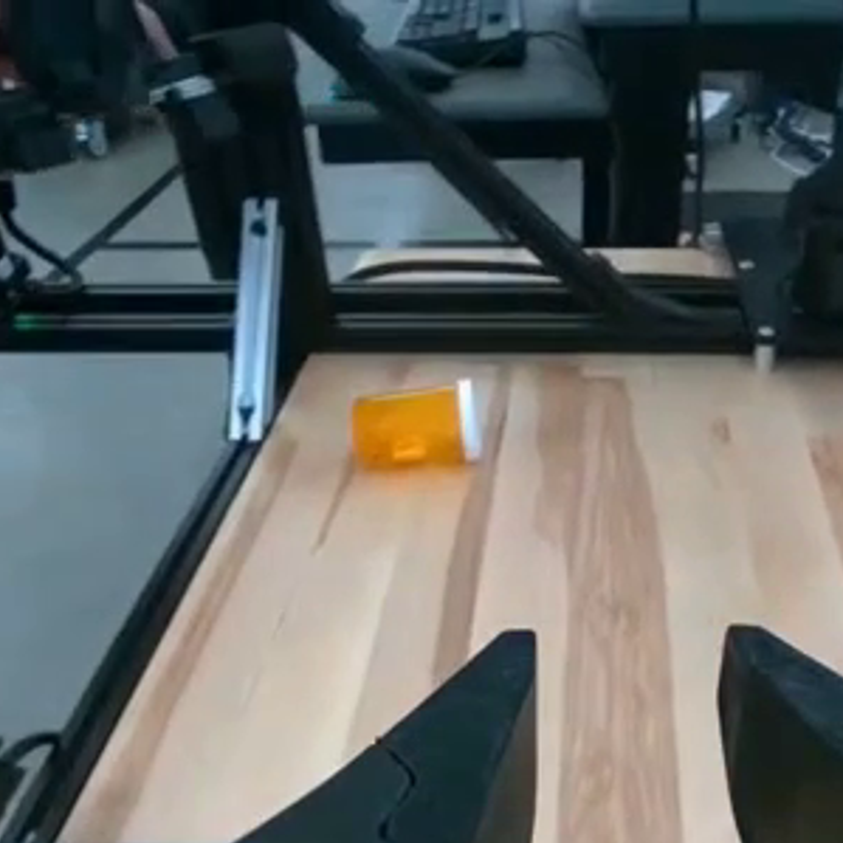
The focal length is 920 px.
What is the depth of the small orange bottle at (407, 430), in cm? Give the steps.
Physical span: about 7.2 cm
Endpoints: (354, 439), (479, 418)
Apparent span = sqrt((479 - 354)^2 + (439 - 418)^2) = 127 px
Depth = focal length * physical span / apparent span = 920 * 7.2 / 127 = 52.2 cm
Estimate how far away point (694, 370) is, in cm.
60.0
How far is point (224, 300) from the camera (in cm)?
65.9
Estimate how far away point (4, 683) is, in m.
1.51
